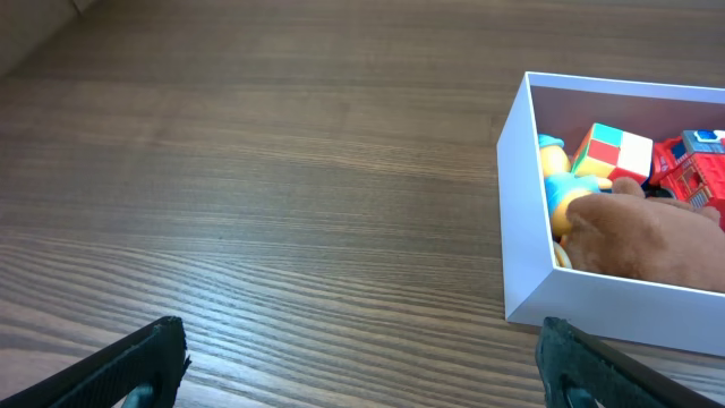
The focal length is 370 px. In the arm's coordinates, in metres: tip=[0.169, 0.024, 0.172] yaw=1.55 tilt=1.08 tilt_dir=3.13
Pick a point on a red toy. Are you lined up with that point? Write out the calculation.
Red toy: at (688, 156)
Where the gripper would land if lowered vertically: below the image
Gap right in the image ≈ 0.264 m
Gap up in the image ≈ 0.180 m
Image right, in the arm's axes = (cos(yaw), sin(yaw)) = (cos(1.55), sin(1.55)) = (0.021, 1.000)
Image up, in the arm's axes = (-sin(yaw), cos(yaw)) = (-1.000, 0.021)
Move = gap right × image right + gap up × image up = 0.264 × (0.021, 1.000) + 0.180 × (-1.000, 0.021) = (-0.174, 0.268) m
Target = tip + move = (0.169, 0.024) + (-0.174, 0.268) = (-0.005, 0.292) m
Distance to move = √((-0.174)² + 0.268²) = 0.320 m
Lined up (within 0.02 m)? 0.320 ≥ 0.02, so no
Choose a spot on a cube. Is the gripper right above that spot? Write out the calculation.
Cube: at (613, 156)
Where the gripper would land if lowered vertically: below the image
Gap right in the image ≈ 0.211 m
Gap up in the image ≈ 0.188 m
Image right, in the arm's axes = (cos(yaw), sin(yaw)) = (cos(1.55), sin(1.55)) = (0.021, 1.000)
Image up, in the arm's axes = (-sin(yaw), cos(yaw)) = (-1.000, 0.021)
Move = gap right × image right + gap up × image up = 0.211 × (0.021, 1.000) + 0.188 × (-1.000, 0.021) = (-0.184, 0.215) m
Target = tip + move = (0.169, 0.024) + (-0.184, 0.215) = (-0.015, 0.239) m
Distance to move = √((-0.184)² + 0.215²) = 0.283 m
Lined up (within 0.02 m)? 0.283 ≥ 0.02, so no
